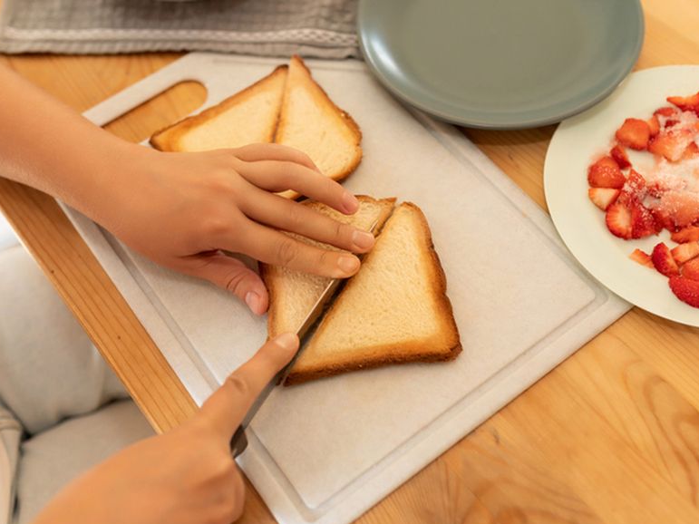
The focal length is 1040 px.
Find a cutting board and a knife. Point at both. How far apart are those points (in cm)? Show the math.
Cutting board: at (395, 402), depth ≈ 58.7 cm
Knife: at (283, 374), depth ≈ 58.8 cm
Difference across the image ≈ 6.6 cm
Depth difference = 58.8 − 58.7 = 0.1 cm
Distance = √(difference across the image² + depth difference²) = √(6.6² + 0.1²) = 6.6 cm
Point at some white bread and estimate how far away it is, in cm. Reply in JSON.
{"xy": [379, 307], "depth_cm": 61.3}
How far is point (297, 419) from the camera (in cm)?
58.6
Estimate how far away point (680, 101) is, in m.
0.656
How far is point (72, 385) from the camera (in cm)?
70.3
